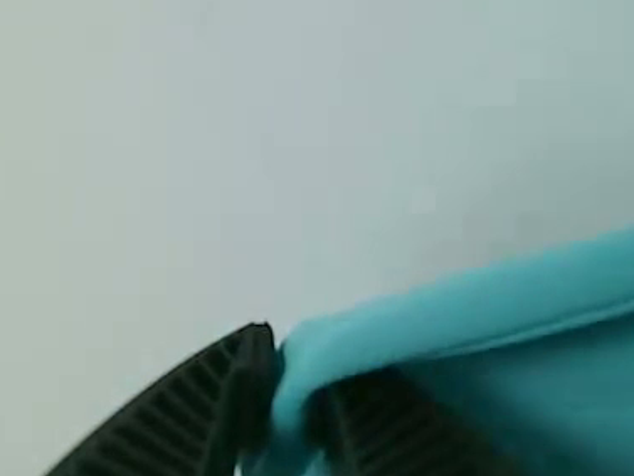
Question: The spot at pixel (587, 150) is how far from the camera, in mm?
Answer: About 347 millimetres

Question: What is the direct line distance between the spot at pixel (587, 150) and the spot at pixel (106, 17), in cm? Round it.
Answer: About 22 centimetres

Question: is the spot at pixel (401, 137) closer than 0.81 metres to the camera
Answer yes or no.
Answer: Yes

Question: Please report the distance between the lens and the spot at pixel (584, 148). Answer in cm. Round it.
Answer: About 35 centimetres

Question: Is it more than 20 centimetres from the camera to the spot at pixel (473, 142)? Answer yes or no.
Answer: Yes

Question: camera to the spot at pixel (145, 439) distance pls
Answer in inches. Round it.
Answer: About 4 inches

